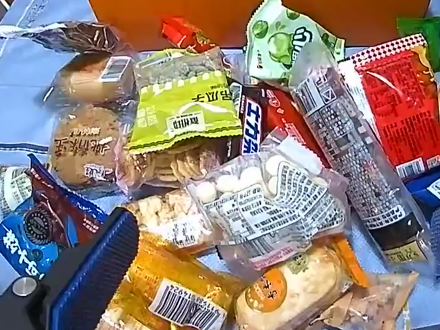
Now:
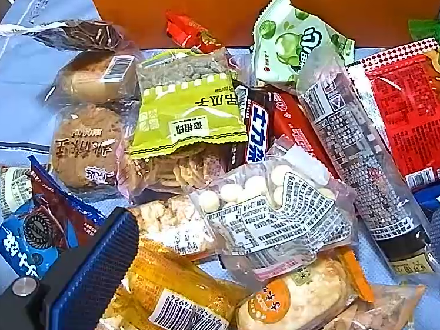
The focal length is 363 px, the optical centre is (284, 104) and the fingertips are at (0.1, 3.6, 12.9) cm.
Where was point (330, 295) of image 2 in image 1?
[326, 281]
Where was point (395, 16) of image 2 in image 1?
[383, 14]
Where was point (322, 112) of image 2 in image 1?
[314, 105]
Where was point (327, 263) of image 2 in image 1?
[322, 250]
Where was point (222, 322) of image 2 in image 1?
[220, 311]
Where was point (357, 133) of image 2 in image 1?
[348, 124]
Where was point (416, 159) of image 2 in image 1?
[405, 150]
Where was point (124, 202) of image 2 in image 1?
[123, 199]
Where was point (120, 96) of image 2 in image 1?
[117, 96]
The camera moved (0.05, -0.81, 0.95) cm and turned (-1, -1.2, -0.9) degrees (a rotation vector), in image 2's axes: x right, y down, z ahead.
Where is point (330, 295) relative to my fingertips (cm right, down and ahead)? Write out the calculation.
In image 1: (326, 281)
Lens distortion: too large to triangulate
Depth: about 18.5 cm
Right of the camera: about 2.6 cm
Down from the camera: about 10.8 cm
From the fingertips = (right, down, depth) - fingertips = (2.6, 10.8, 18.5) - (0.1, 3.6, 12.9) = (2.5, 7.2, 5.6) cm
Would closing now pinch that exact spot? no
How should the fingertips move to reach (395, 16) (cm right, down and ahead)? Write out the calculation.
In image 1: (383, 14)
Lens distortion: small
Without the rotation = (383, 14) rotated by (1, 1.2, 0.9) degrees = (393, 8)
Disparity in y = 8 - 16 = -8 px, too small to triangulate
Depth: about 32.1 cm
Right of the camera: about 10.4 cm
Down from the camera: about -8.3 cm
From the fingertips = (right, down, depth) - fingertips = (10.4, -8.3, 32.1) - (0.1, 3.6, 12.9) = (10.3, -11.9, 19.2) cm
Would closing now pinch that exact spot? no
